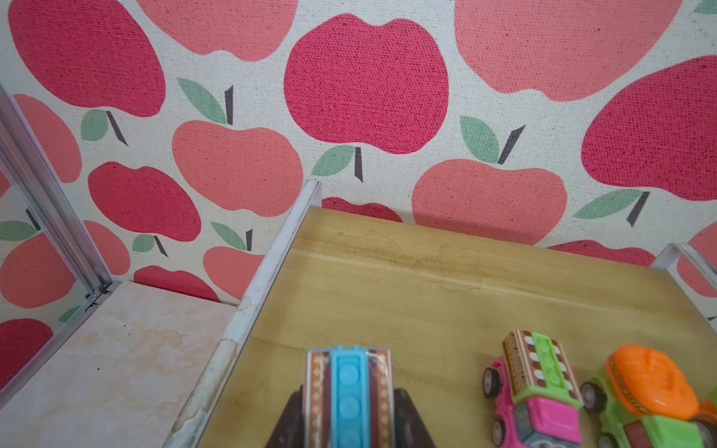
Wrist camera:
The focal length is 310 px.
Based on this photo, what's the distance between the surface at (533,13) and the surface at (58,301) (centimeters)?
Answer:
approx. 82.6 cm
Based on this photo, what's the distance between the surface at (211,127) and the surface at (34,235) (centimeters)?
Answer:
approx. 38.3 cm
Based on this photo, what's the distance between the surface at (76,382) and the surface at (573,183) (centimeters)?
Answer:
approx. 74.1 cm
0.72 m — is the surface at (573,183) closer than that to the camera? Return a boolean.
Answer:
true
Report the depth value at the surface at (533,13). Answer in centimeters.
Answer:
approx. 29.8 cm
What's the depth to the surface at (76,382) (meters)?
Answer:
approx. 0.450 m
